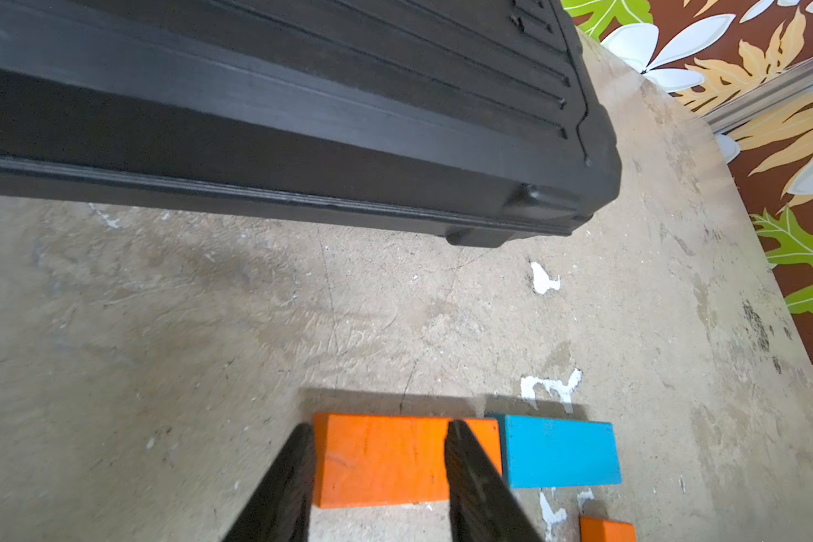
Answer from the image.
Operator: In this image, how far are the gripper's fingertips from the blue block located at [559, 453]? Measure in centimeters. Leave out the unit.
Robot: 14.4
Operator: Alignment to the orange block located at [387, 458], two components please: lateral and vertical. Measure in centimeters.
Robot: 0.0 to the right, then 5.2 down
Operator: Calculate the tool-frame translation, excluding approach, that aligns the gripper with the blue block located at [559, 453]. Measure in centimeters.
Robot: 9.0 to the right, then 9.4 down
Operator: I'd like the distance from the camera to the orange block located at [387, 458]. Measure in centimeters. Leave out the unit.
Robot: 14.6
